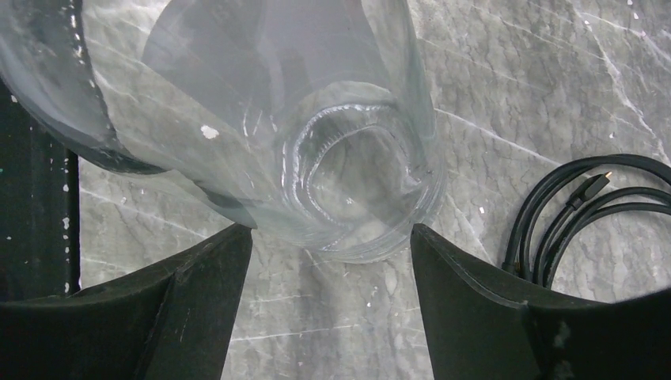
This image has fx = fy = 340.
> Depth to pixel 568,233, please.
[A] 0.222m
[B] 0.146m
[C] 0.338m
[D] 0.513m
[A]
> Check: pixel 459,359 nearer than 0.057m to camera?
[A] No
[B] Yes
[A]
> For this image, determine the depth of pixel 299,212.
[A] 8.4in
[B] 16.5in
[A]
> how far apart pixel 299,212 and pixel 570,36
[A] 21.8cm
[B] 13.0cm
[A]
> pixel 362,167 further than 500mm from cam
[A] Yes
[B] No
[B]
